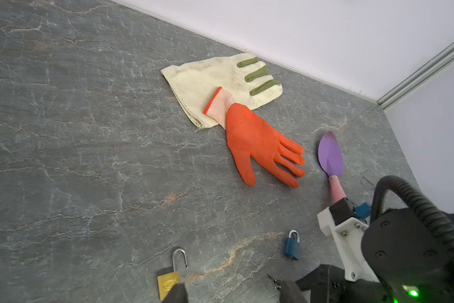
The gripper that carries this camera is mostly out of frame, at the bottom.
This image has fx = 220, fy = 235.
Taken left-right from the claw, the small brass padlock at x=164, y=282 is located 2.8 inches left.
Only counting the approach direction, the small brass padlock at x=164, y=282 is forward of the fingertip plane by 4.3 inches.
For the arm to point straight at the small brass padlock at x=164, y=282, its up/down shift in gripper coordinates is 5.0 inches down.
